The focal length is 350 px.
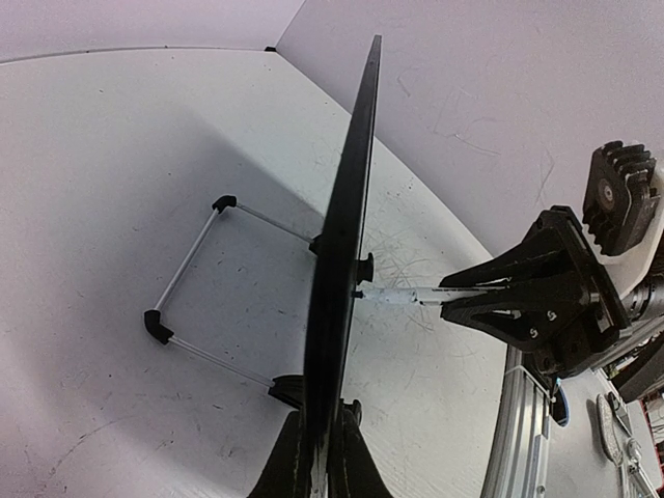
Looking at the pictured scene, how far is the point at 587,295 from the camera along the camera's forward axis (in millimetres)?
152

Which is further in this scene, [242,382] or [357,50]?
[357,50]

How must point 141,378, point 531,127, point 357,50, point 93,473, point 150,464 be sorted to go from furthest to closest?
point 357,50
point 531,127
point 141,378
point 150,464
point 93,473

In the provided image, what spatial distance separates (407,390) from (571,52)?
632 mm

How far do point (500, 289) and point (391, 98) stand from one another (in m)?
0.592

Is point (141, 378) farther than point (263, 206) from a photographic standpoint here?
No

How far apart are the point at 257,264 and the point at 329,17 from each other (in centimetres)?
62.0

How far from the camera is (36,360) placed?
161mm

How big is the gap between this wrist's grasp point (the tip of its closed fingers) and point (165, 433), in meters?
0.150

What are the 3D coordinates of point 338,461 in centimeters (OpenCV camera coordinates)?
(0.3, 4.9, 6.9)

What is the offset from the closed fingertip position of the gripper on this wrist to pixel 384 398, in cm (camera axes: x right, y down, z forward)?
(5.5, 9.0, 20.3)

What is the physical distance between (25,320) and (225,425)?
0.153 metres

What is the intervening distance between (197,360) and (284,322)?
0.285 feet

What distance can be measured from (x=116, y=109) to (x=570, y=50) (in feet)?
2.375

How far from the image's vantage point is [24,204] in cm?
21.1

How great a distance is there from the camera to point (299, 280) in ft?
1.095

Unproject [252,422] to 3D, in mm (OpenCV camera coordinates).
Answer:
(-49, 125, 221)

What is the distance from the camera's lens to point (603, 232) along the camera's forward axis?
0.454 feet

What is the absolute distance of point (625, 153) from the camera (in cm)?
11.4

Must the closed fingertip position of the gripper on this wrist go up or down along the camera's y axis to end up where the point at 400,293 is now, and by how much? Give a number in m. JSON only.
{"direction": "up", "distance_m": 0.025}

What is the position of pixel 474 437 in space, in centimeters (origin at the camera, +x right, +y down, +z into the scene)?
(16.5, 21.2, 32.1)

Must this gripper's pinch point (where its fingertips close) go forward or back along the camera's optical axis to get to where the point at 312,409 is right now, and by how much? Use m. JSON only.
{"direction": "back", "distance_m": 0.026}

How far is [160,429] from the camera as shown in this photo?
18.4 centimetres

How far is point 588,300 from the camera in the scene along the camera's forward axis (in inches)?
6.01

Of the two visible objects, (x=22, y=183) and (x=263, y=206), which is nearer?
(x=22, y=183)

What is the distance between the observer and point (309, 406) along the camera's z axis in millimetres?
68

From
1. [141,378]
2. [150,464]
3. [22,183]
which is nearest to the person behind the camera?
[150,464]
